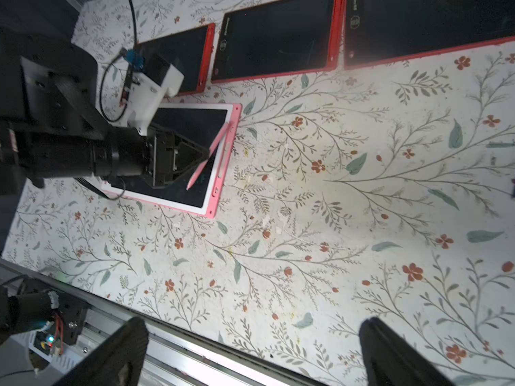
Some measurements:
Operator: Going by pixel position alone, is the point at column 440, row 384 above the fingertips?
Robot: No.
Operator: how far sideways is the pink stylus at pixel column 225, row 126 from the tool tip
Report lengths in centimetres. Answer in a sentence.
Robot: To line the gripper up with the pink stylus at pixel column 225, row 126, it needs to move 5.7 centimetres to the left.
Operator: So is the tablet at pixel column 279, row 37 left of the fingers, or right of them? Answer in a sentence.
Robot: To reach the tablet at pixel column 279, row 37, the hand has to go right.
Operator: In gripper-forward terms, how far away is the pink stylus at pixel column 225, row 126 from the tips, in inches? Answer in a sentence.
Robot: The fingertips would draw level with the pink stylus at pixel column 225, row 126 after a forward move of 13.0 inches.
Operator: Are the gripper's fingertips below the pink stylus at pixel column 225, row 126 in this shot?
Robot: Yes.
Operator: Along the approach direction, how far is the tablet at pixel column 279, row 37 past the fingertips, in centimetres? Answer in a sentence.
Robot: Depth-wise, along the approach, the tablet at pixel column 279, row 37 lies in front of the fingers by 39.0 centimetres.
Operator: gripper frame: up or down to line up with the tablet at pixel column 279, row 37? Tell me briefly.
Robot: You'd move up.
